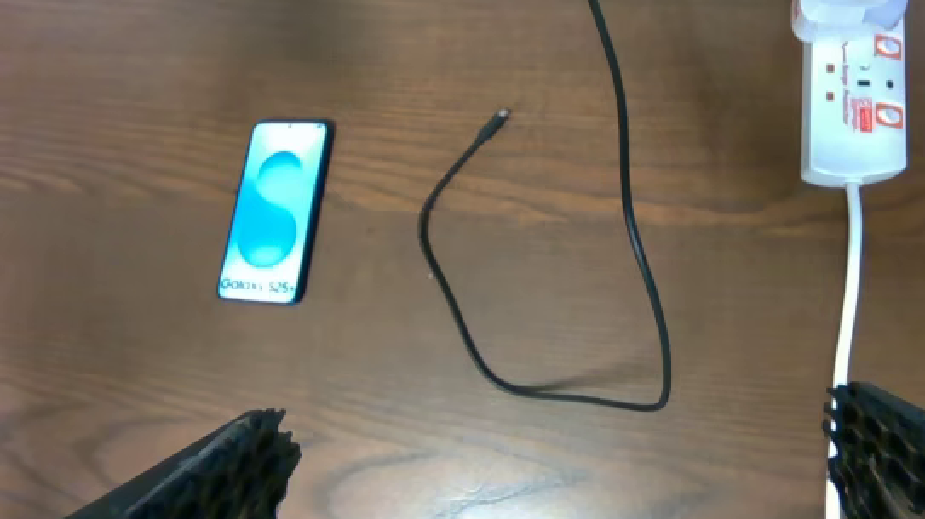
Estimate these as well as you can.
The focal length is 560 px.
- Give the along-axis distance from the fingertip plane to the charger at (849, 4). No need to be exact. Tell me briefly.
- 13 in along the approach axis.
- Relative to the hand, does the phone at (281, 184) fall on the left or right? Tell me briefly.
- Left, I think.
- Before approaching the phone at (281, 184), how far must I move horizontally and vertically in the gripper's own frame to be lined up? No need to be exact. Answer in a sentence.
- Shift 9 in left and 3 in down.
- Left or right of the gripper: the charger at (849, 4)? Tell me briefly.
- Right, I think.
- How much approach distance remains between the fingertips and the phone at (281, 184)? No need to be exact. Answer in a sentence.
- It's 14 in.
